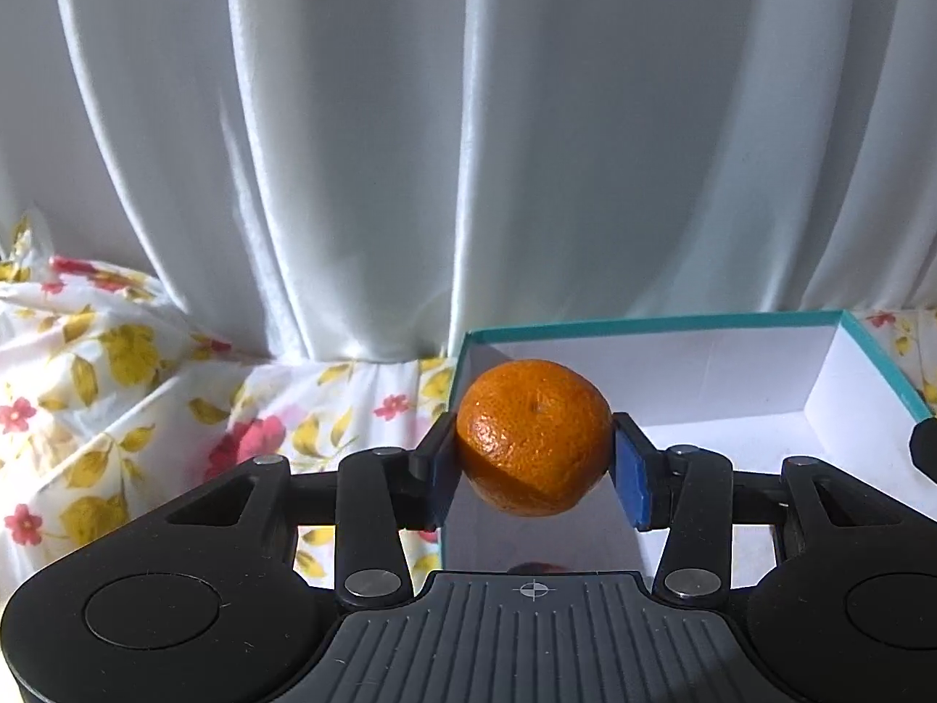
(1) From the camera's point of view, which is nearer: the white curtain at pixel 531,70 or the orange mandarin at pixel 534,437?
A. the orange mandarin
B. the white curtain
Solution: A
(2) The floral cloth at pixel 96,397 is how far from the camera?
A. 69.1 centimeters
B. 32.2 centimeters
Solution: B
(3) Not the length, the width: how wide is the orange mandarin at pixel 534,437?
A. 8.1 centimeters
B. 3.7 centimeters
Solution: B
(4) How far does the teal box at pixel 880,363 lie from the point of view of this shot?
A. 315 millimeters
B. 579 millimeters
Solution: A
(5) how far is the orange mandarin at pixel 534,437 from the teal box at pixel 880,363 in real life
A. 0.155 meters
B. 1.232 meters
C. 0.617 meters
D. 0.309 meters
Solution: D
